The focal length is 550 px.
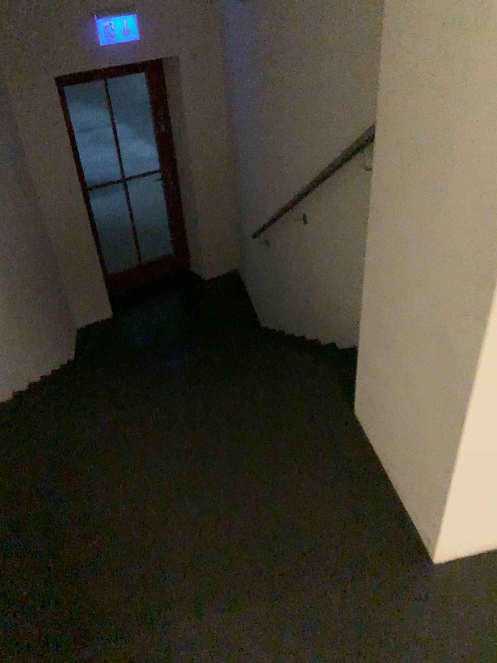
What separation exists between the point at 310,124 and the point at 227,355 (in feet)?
4.29

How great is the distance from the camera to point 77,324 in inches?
191

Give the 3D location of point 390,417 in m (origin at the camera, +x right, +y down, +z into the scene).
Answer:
(0.40, 0.26, 1.55)

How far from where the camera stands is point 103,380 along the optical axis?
2.54 m

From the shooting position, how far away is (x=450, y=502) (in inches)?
52.2

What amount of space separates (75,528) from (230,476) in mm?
472

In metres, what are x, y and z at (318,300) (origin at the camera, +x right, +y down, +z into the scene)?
(0.38, -0.13, 2.98)

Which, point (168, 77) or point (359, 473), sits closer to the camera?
point (359, 473)

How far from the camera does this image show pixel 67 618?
4.48 feet

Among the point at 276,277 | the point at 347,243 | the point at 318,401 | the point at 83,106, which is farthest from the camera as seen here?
the point at 83,106

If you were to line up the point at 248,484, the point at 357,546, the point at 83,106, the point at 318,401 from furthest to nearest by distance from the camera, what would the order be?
the point at 83,106 > the point at 318,401 > the point at 248,484 > the point at 357,546

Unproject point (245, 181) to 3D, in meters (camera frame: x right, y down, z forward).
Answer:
(-0.01, -1.10, 4.23)

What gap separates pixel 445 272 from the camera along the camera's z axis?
3.65 feet

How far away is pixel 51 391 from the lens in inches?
100

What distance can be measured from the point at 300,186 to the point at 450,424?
1953 mm

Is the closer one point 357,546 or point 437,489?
point 437,489

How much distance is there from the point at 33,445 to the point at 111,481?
1.14 ft

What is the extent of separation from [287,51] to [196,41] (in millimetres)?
2100

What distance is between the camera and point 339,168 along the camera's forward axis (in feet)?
7.59

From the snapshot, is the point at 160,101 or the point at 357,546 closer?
the point at 357,546

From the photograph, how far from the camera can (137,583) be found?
1.43 meters

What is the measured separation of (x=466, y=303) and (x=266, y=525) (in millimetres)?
867

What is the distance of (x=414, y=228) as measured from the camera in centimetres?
121
